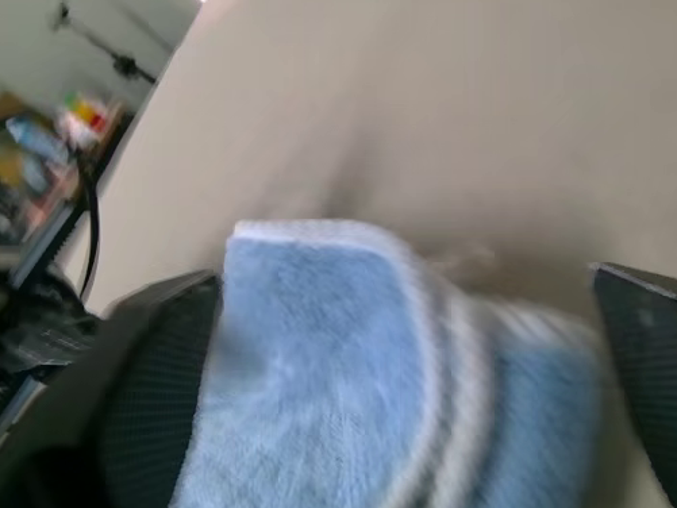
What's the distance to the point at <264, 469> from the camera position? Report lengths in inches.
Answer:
7.2
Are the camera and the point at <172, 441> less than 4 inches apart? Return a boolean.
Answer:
True
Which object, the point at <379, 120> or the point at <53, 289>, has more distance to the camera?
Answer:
point at <379, 120>
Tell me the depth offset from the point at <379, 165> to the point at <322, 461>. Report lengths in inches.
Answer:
-3.4
